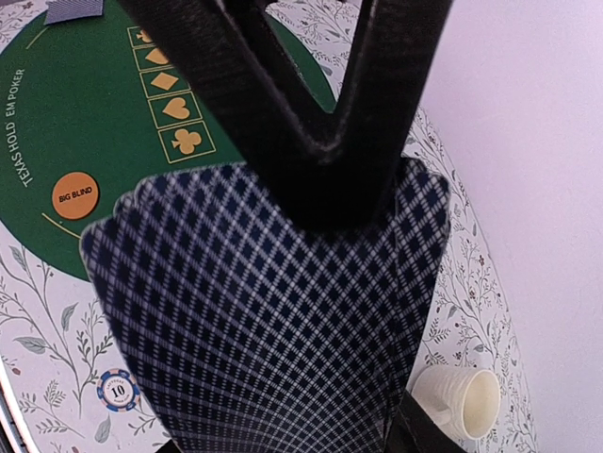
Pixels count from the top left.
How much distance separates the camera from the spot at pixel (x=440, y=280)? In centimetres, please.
Maybe 44.2 centimetres.
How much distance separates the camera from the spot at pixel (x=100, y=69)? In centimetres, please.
Maybe 30.0 centimetres.
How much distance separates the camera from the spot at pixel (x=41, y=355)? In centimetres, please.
Maybe 20.1 centimetres.
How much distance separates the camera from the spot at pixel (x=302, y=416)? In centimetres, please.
Maybe 6.5 centimetres.
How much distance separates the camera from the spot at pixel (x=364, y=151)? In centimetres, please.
Maybe 4.9 centimetres.
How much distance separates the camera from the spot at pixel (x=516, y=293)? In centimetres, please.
Maybe 49.5 centimetres.
